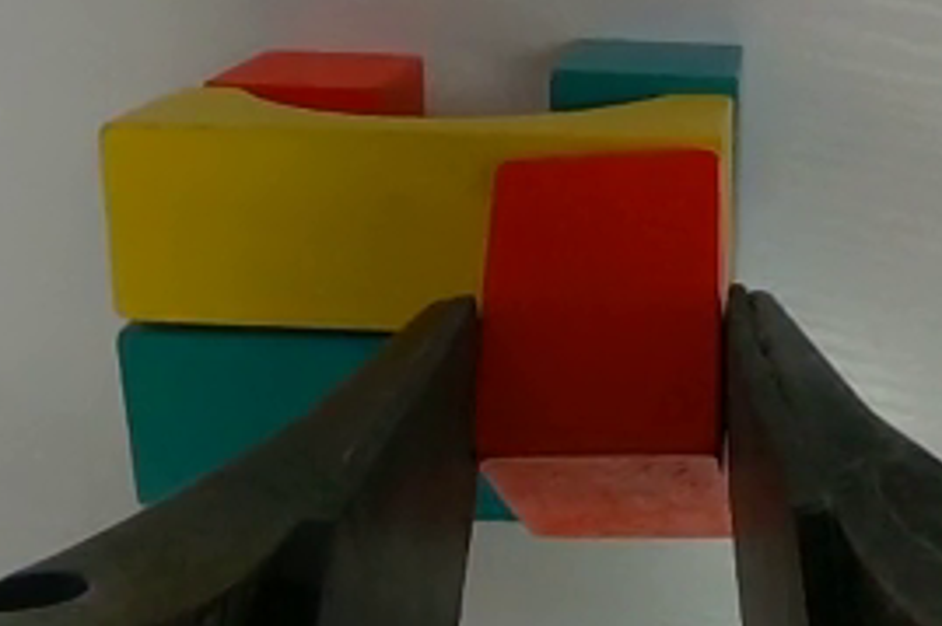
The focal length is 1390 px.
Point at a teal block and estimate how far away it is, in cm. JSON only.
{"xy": [649, 68], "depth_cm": 19.0}
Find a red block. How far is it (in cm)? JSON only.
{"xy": [604, 295], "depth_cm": 15.2}
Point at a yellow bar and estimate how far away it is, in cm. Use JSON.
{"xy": [295, 211], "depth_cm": 16.6}
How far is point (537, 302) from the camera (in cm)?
15.2
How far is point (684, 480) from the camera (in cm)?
15.1
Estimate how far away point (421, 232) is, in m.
0.165
